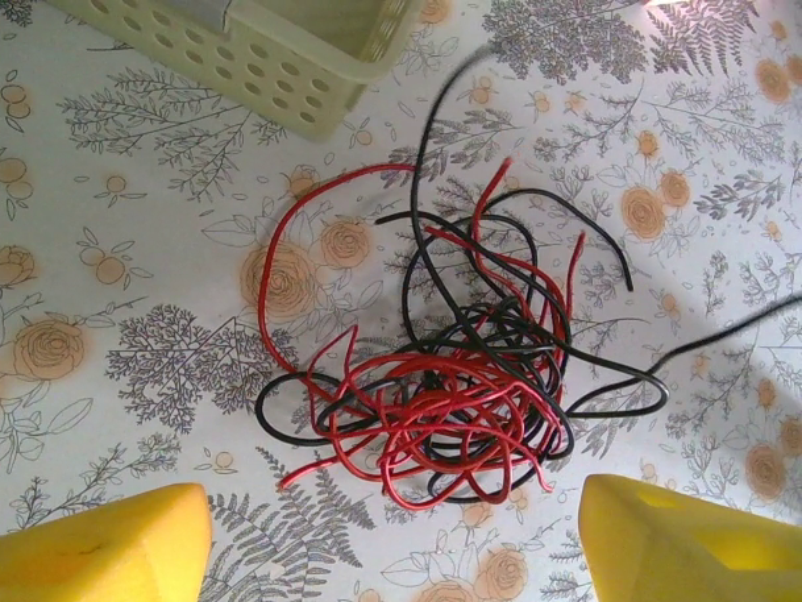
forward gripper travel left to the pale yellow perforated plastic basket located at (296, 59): 172 millimeters.
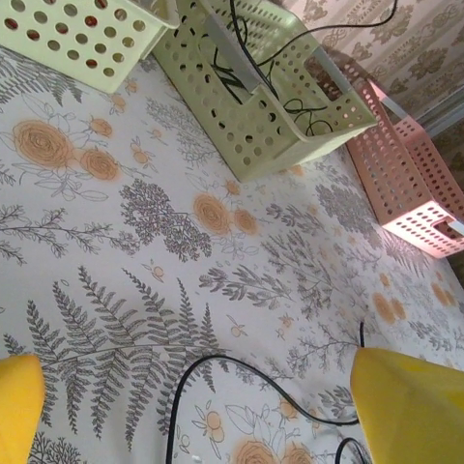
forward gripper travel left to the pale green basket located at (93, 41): 238 millimeters.
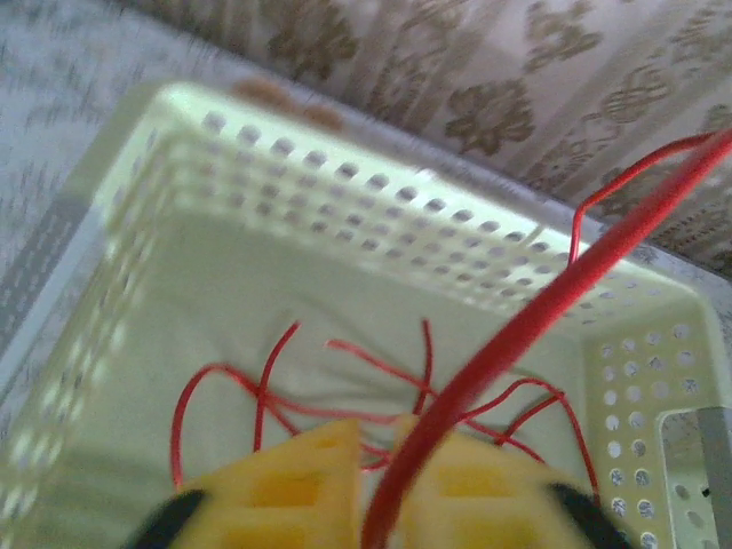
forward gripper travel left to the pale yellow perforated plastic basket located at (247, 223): 157 millimeters.
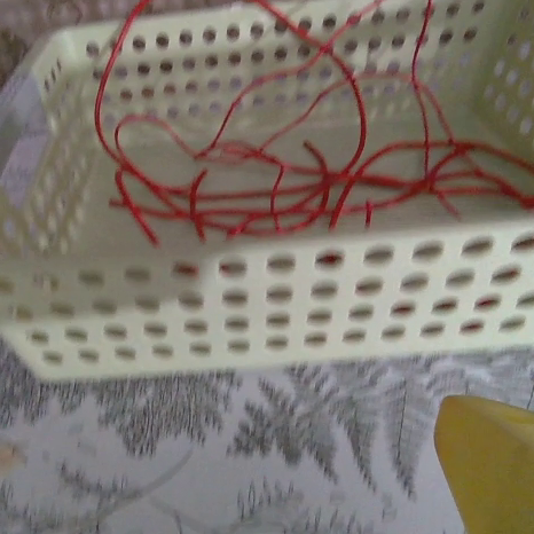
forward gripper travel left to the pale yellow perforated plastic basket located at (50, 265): 49 millimeters.
